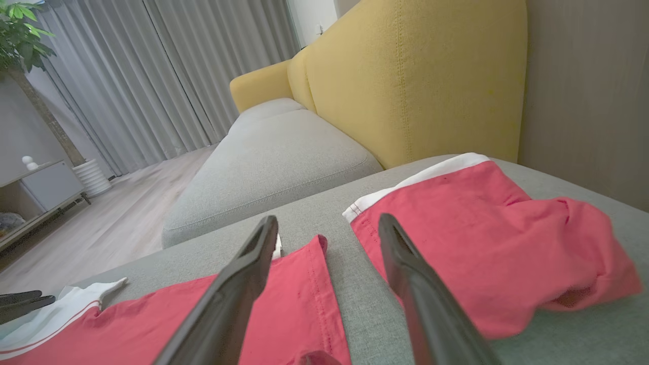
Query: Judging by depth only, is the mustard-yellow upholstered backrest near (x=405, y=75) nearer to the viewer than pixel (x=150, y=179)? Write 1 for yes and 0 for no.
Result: 1
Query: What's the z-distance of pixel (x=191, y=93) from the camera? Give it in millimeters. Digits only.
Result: 3106
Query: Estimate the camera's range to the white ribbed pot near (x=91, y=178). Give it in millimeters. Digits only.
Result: 2565
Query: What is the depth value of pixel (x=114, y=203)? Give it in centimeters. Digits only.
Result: 218.6
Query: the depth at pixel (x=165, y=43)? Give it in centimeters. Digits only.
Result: 283.3
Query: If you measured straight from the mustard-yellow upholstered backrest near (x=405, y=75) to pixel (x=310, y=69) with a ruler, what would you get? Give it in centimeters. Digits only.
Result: 94.9
